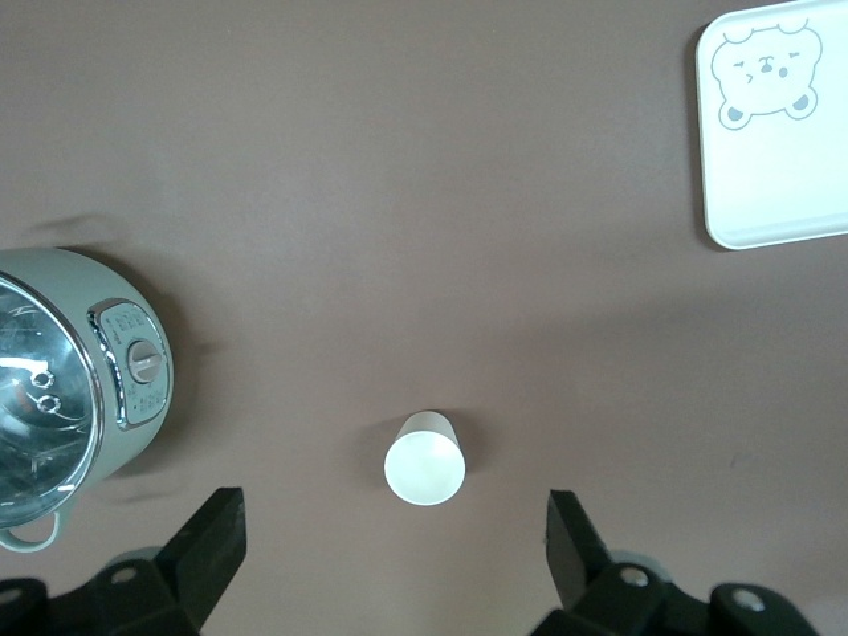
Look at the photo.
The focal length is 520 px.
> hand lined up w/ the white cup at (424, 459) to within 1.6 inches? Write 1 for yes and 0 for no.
0
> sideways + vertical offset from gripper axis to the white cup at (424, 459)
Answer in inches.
It's 0.3 inches to the right and 3.6 inches down.
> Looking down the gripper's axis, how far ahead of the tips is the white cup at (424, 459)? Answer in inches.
Around 12.1 inches to go.
